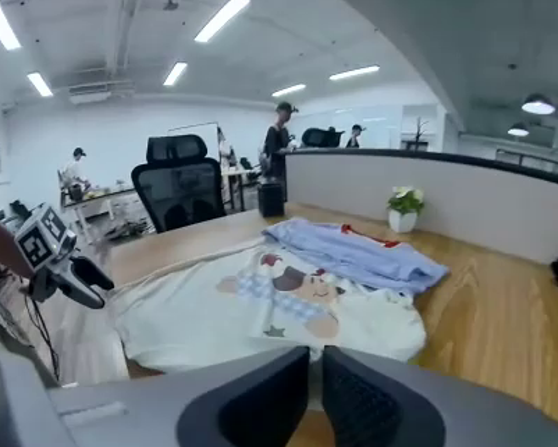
**How far apart, point to point, are the spot at pixel 177,401 and the small potted plant at 401,199?**
648 millimeters.

**What's the z-distance of the small potted plant at 401,199 from the camera?**
552 millimeters.

**When you look at this picture and think about how far things are from the camera, which would you say is nearer, the spot at pixel 177,401 or the spot at pixel 304,202?**
The spot at pixel 177,401.

**So how far away from us is the spot at pixel 287,213 in this picture?**
876 millimeters.

**Can you tell how far the spot at pixel 475,311 is from the camera?**
235 millimeters.

